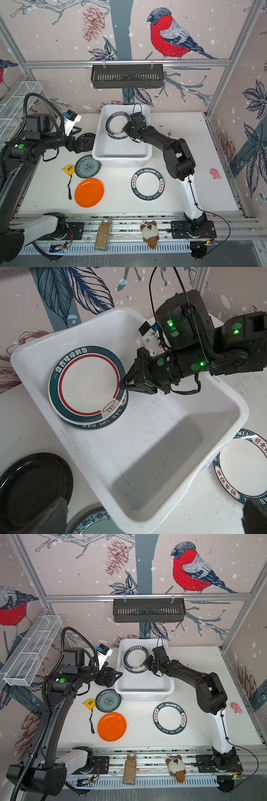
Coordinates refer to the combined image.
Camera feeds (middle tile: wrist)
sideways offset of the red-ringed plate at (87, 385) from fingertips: left by 161 millimeters
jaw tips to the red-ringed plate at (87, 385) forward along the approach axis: 361 millimeters
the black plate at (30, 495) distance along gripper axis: 191 millimeters
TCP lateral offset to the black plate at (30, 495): left by 248 millimeters
